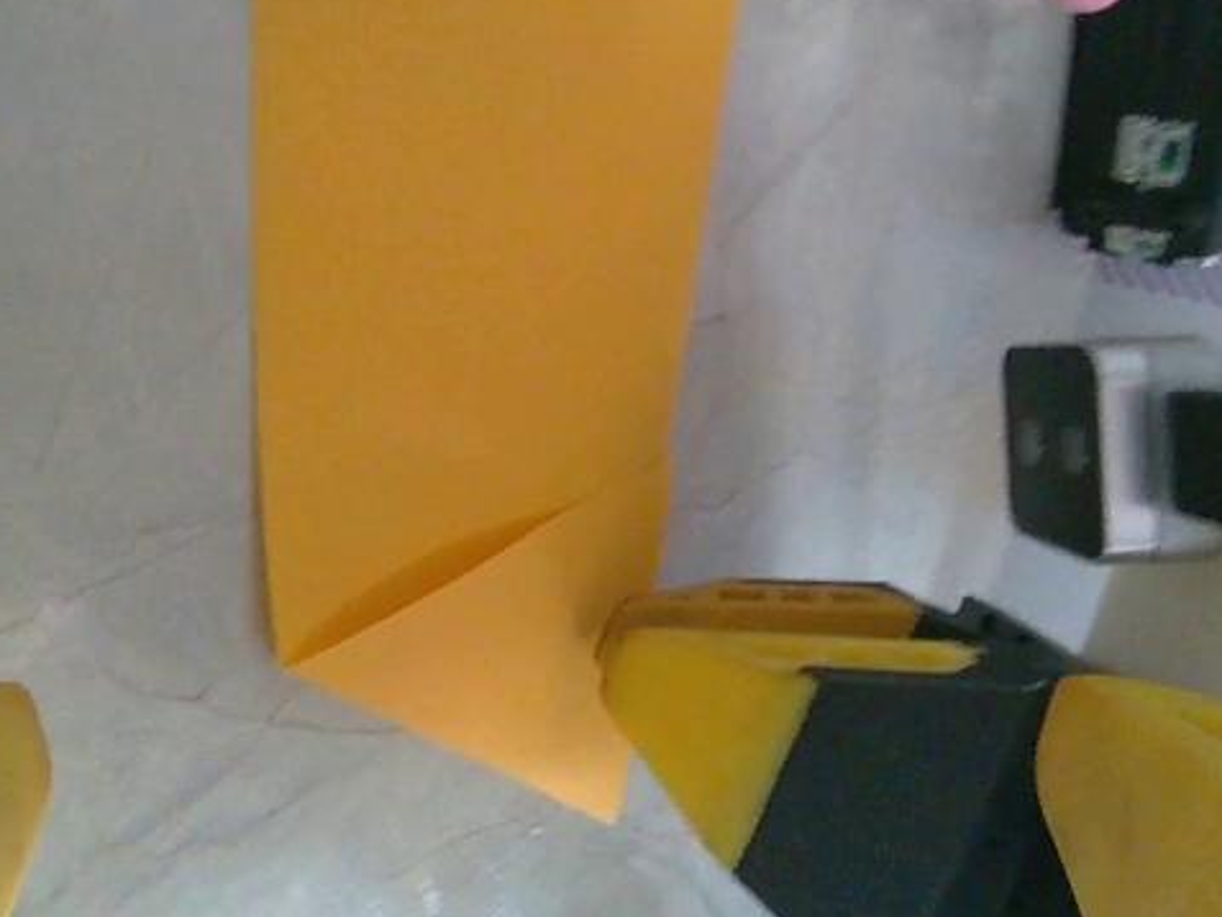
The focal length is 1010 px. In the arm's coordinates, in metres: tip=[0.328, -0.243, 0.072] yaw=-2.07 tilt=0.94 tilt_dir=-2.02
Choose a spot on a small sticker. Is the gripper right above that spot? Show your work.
Small sticker: at (1148, 147)
Spot straight below the gripper: (193, 549)
Offset right in the picture ≈ 0.405 m
Offset up in the picture ≈ -0.016 m (measured parallel to the ground, though from here the point appears above the landing spot)
Picture right, in the arm's axes = (cos(yaw), sin(yaw)) = (cos(-2.07), sin(-2.07)) = (-0.479, -0.878)
Picture up, in the arm's axes = (-sin(yaw), cos(yaw)) = (0.878, -0.479)
Move = offset right × picture right + offset up × picture up = 0.405 × (-0.479, -0.878) + (-0.016) × (0.878, -0.479) = (-0.208, -0.348) m
Goal = tip + move = (0.328, -0.243) + (-0.208, -0.348) = (0.120, -0.591) m
Distance to move = √((-0.208)² + (-0.348)²) = 0.405 m
Lined up (within 0.02 m)? 0.405 ≥ 0.02, so no
